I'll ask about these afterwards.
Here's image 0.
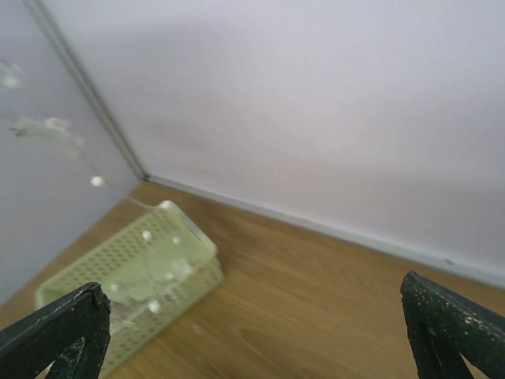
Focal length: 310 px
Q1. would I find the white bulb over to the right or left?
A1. Left

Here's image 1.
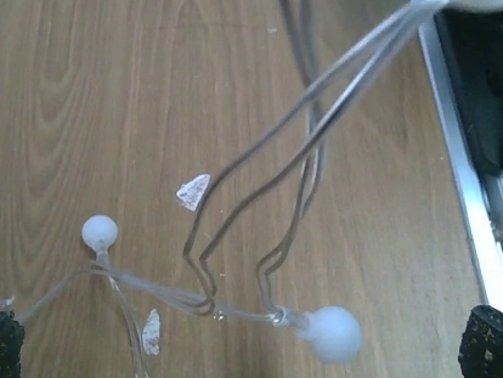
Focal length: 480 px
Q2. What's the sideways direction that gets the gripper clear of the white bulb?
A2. Left

